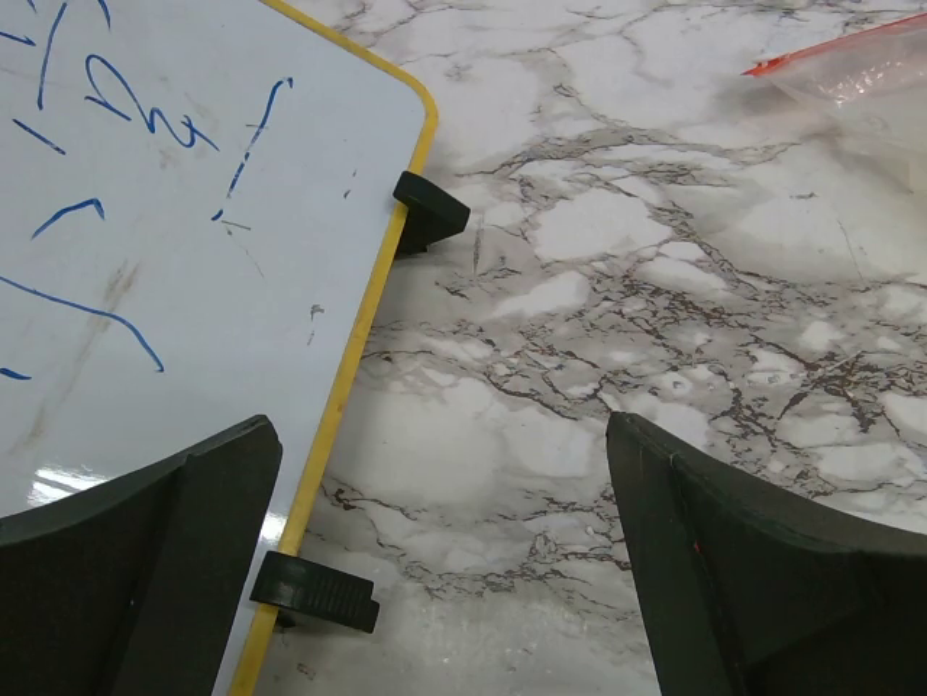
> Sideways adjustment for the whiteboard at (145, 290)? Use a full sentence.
In the left-right direction, the whiteboard at (145, 290) is displaced from the claw by 92 mm to the left.
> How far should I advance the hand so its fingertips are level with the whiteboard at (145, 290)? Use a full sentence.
Along the tool axis, the whiteboard at (145, 290) sits beyond the tool tip by 45 mm.
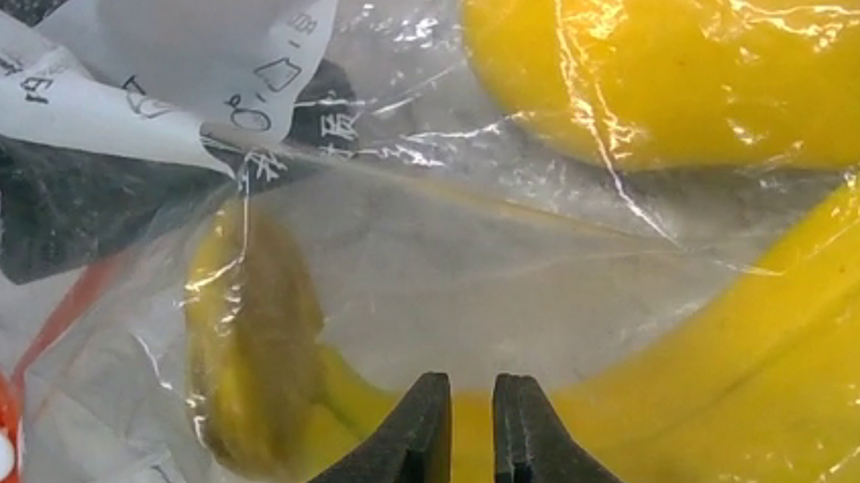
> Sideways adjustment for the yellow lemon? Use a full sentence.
In the left-right direction, the yellow lemon is displaced from the claw by 49 mm to the right.
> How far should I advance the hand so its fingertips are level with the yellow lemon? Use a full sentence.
Along the tool axis, the yellow lemon sits beyond the tool tip by 72 mm.
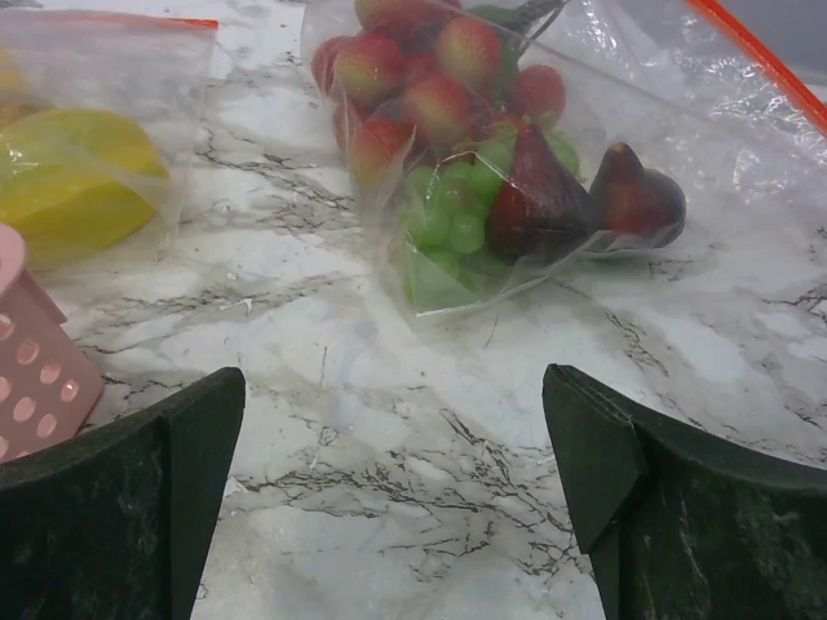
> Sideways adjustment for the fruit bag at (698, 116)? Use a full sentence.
In the left-right direction, the fruit bag at (698, 116) is displaced from the claw by 166 mm to the right.
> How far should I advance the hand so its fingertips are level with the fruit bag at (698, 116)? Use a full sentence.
Along the tool axis, the fruit bag at (698, 116) sits beyond the tool tip by 177 mm.
